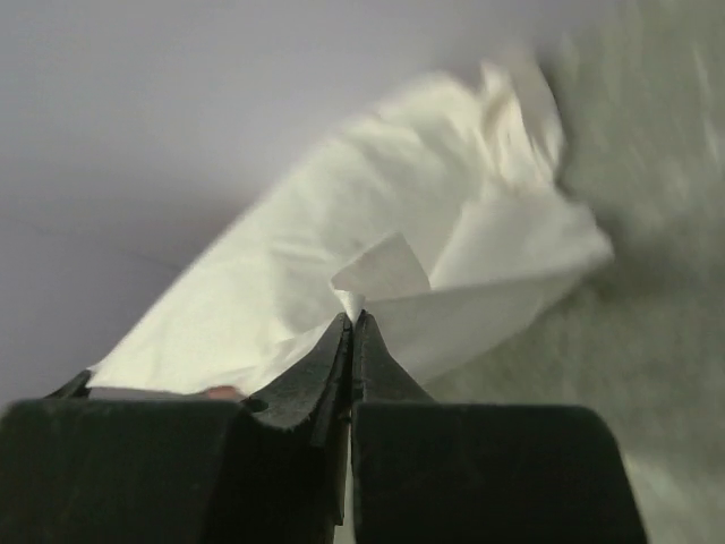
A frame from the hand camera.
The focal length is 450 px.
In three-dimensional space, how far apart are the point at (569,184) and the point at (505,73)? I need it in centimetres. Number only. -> 13.8
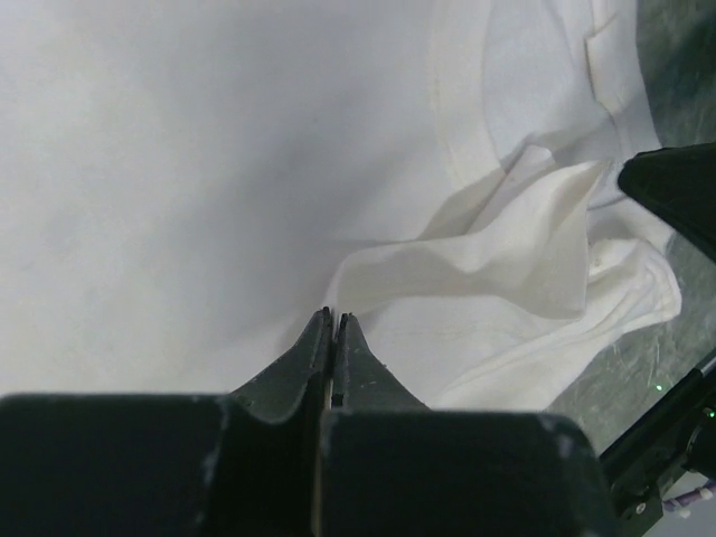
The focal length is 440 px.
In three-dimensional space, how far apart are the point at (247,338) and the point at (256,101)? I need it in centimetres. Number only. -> 8.9
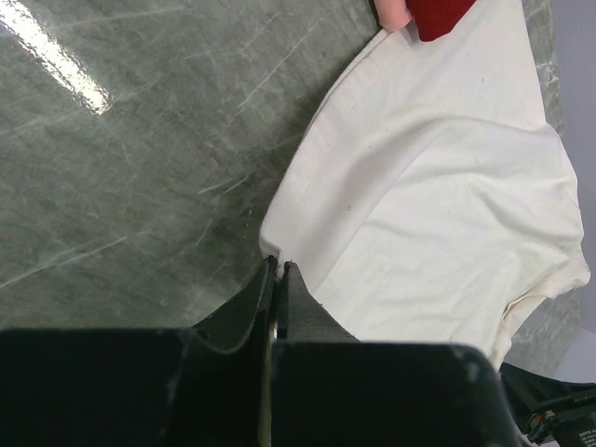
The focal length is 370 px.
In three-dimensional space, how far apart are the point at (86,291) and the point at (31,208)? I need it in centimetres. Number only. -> 5.3
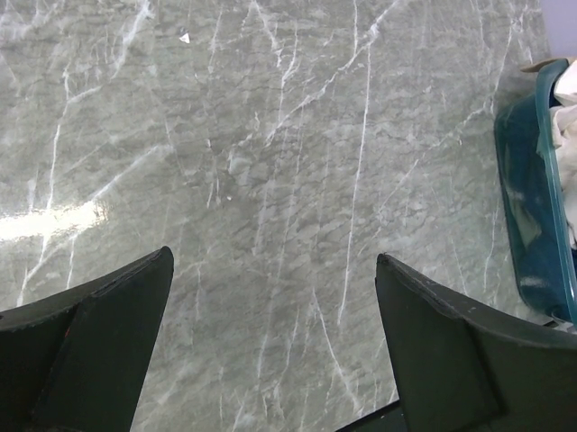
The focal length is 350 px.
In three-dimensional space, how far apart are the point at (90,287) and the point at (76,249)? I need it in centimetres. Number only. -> 21.7
